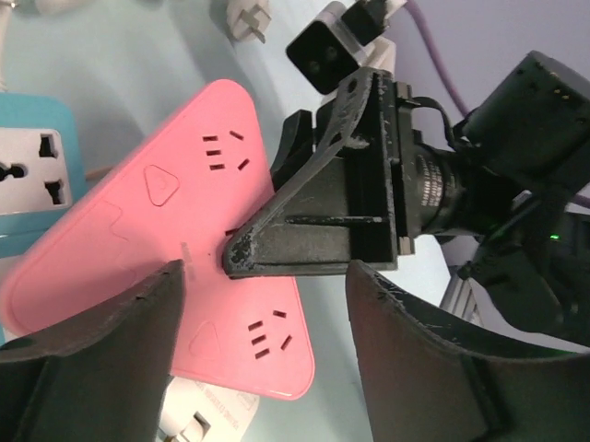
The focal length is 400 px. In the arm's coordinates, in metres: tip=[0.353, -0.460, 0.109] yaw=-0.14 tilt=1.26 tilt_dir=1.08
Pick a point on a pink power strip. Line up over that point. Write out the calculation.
Pink power strip: at (188, 188)
Where the gripper would land: (231, 275)
Gap right in the picture ≈ -0.017 m
Gap up in the picture ≈ 0.034 m
Picture right, in the arm's axes = (cos(yaw), sin(yaw)) = (cos(-0.14), sin(-0.14)) = (0.990, -0.140)
Picture up, in the arm's axes = (-sin(yaw), cos(yaw)) = (0.140, 0.990)
Move = gap right × picture right + gap up × picture up = -0.017 × (0.990, -0.140) + 0.034 × (0.140, 0.990) = (-0.012, 0.036) m
New position = tip + move = (0.353, -0.460) + (-0.012, 0.036) = (0.341, -0.424) m
Distance to move = √((-0.012)² + 0.036²) = 0.038 m
Lined up before moving (within 0.02 m)? 0.038 ≥ 0.02, so no
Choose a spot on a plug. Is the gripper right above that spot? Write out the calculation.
Plug: at (239, 22)
Where the gripper would land: (231, 275)
Gap right in the picture ≈ 0.060 m
Gap up in the picture ≈ 0.192 m
Picture right, in the arm's axes = (cos(yaw), sin(yaw)) = (cos(-0.14), sin(-0.14)) = (0.990, -0.140)
Picture up, in the arm's axes = (-sin(yaw), cos(yaw)) = (0.140, 0.990)
Move = gap right × picture right + gap up × picture up = 0.060 × (0.990, -0.140) + 0.192 × (0.140, 0.990) = (0.086, 0.182) m
New position = tip + move = (0.353, -0.460) + (0.086, 0.182) = (0.439, -0.278) m
Distance to move = √(0.086² + 0.182²) = 0.201 m
Lined up (within 0.02 m)? 0.201 ≥ 0.02, so no
